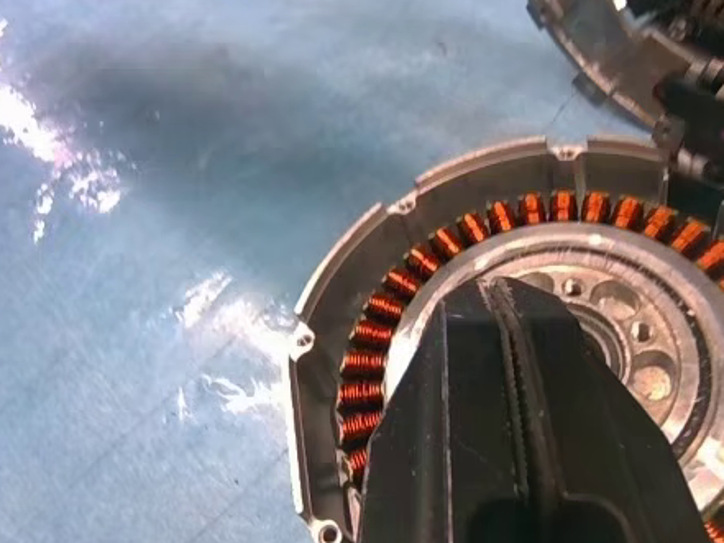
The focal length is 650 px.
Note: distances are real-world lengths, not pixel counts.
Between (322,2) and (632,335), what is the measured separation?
185 millimetres

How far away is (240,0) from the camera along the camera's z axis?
0.256 meters

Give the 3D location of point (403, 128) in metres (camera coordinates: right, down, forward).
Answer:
(0.013, -0.043, 0.193)

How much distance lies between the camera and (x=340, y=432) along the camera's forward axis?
0.116 metres

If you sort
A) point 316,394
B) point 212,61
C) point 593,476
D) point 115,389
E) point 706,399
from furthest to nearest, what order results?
point 212,61 → point 115,389 → point 316,394 → point 706,399 → point 593,476

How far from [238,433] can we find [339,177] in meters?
0.076

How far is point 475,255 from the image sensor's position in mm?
126

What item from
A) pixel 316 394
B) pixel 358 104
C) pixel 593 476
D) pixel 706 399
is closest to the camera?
pixel 593 476

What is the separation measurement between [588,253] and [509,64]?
9.9 centimetres

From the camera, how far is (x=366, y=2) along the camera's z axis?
23.4 cm

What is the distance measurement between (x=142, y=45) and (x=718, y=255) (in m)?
0.224

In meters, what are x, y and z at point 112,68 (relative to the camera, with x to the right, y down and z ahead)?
(-0.095, -0.078, 0.250)

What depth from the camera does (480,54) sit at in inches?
7.94

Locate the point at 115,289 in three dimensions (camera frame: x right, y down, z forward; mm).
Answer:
(-67, 5, 184)

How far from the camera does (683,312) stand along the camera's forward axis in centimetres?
10.7

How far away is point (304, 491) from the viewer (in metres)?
0.106

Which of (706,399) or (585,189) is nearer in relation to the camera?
(706,399)

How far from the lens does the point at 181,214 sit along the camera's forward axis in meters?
0.194

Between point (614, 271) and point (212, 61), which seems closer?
point (614, 271)

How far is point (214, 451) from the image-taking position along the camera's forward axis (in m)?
0.149

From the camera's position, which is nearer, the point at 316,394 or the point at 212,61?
the point at 316,394

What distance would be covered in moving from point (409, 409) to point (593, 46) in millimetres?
83

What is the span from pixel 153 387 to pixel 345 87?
0.109m
